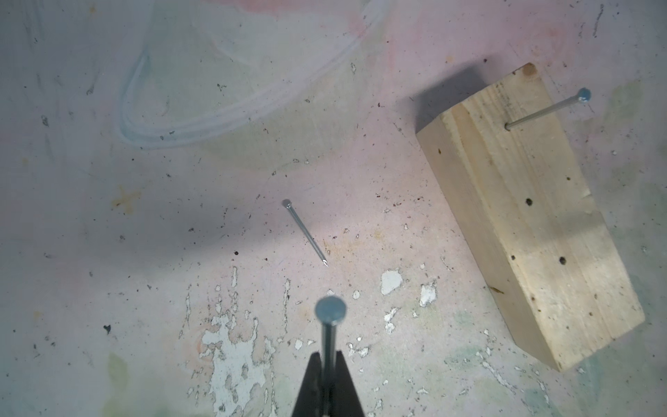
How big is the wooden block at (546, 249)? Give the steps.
Actual span ≈ 19.8 cm
Opposite edges: (472, 95), (595, 351)
Apparent span = √((595 - 472)² + (351 - 95)²) = 284 px
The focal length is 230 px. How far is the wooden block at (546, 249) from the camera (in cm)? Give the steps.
Distance from the camera = focal length × actual span / apparent span = 230 × 19.8 / 284 = 16.0 cm
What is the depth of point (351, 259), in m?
0.20
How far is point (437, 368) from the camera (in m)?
0.21
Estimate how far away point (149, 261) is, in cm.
19.2
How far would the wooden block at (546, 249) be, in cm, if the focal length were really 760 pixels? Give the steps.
Distance from the camera = focal length × actual span / apparent span = 760 × 19.8 / 284 = 53.0 cm
